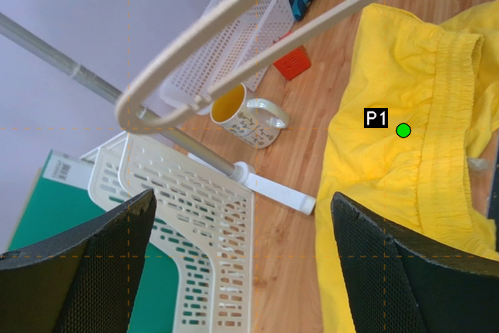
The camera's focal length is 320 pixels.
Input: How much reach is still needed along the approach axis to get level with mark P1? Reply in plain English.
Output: Approximately 231 millimetres.
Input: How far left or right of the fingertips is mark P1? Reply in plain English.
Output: Roughly 218 millimetres right.
